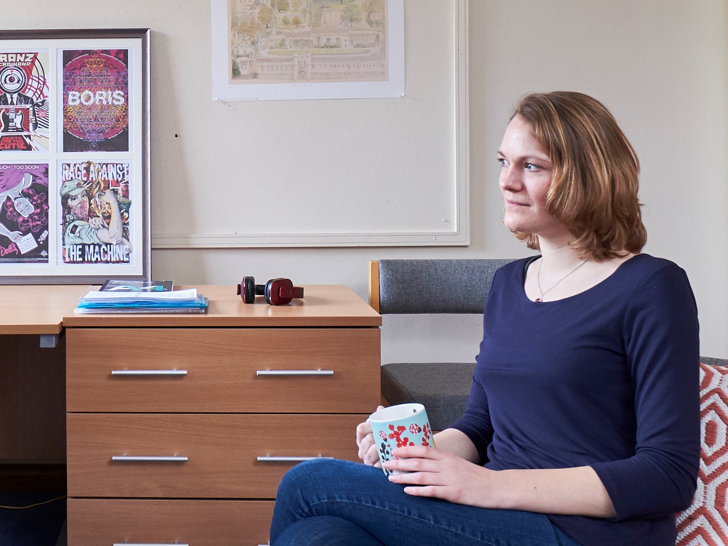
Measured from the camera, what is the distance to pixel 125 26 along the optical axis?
2747mm

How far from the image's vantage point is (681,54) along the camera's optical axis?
9.33 ft

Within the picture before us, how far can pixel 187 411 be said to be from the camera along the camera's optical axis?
2.02 meters

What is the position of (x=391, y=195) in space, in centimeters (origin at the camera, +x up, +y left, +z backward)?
(21, -7, -282)

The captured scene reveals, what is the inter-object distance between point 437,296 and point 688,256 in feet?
2.49

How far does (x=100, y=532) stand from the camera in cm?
202

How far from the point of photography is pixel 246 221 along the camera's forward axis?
2.82m

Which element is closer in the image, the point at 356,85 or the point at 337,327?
the point at 337,327

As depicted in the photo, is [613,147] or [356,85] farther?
[356,85]

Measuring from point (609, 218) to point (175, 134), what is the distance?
182 centimetres

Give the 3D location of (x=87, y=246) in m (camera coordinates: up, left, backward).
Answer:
(0.07, 0.74, -2.74)

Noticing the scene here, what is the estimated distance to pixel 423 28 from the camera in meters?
2.77

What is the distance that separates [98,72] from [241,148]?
43 cm

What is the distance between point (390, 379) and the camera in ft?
8.09

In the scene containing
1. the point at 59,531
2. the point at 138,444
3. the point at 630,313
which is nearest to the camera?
the point at 630,313

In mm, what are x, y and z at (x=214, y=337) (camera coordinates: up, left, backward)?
(-126, 295, -2020)

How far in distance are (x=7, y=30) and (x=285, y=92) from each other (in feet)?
2.48

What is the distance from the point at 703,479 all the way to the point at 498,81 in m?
1.79

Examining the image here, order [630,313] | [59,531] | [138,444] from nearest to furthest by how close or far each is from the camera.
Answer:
[630,313], [138,444], [59,531]

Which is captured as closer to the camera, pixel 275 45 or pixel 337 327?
pixel 337 327

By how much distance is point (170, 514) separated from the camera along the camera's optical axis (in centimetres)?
202

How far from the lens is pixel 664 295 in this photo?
3.55 feet

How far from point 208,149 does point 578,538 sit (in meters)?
1.93
